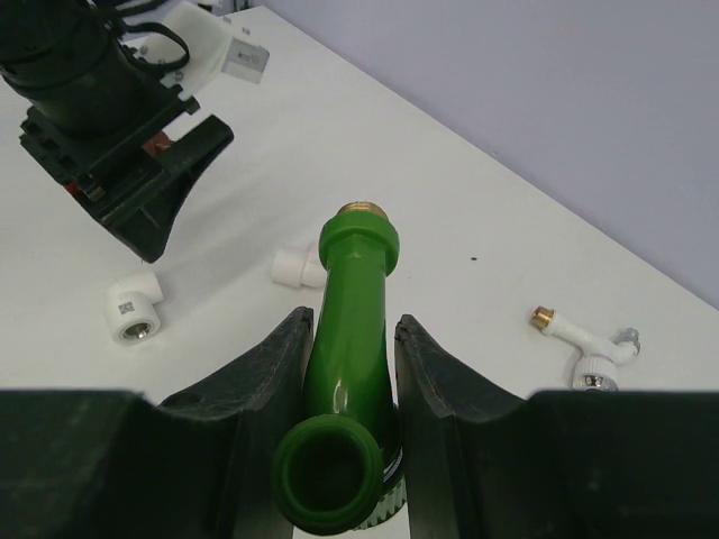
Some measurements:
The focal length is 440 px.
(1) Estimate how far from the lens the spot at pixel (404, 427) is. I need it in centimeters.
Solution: Approximately 8.1 centimeters.
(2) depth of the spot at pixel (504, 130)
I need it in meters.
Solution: Approximately 0.588 meters.
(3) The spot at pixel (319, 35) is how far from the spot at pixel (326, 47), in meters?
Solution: Approximately 0.023 meters.
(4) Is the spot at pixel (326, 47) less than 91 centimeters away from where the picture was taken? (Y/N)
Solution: Y.
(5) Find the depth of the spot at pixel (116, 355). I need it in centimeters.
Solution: Approximately 36.5 centimeters.
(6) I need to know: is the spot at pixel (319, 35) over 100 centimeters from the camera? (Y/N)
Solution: N.
